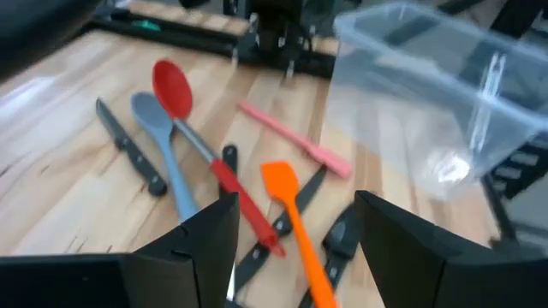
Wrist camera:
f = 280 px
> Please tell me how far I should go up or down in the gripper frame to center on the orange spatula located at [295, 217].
0.108 m down
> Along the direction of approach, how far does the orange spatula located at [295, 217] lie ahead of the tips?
0.162 m
